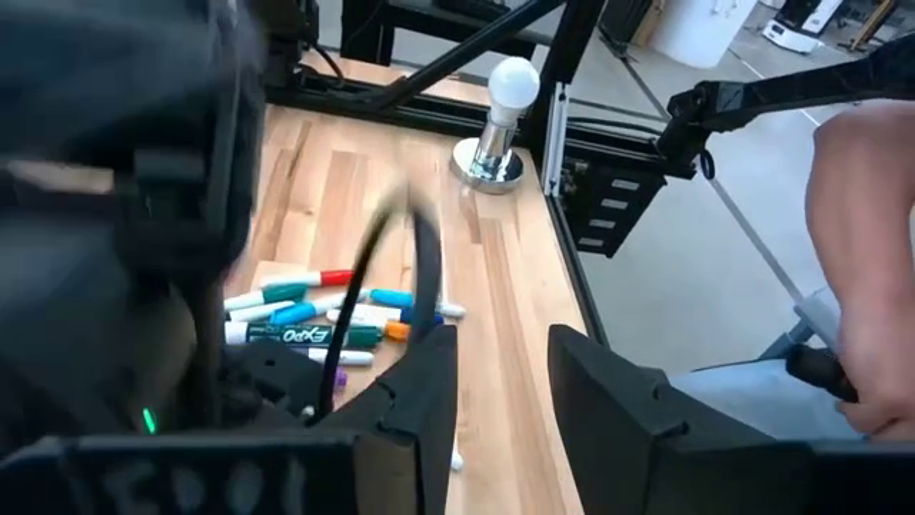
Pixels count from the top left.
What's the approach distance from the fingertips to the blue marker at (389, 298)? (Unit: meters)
0.283
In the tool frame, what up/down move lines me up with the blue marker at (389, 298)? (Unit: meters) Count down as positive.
0.117
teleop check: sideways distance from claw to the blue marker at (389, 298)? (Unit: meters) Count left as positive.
0.076
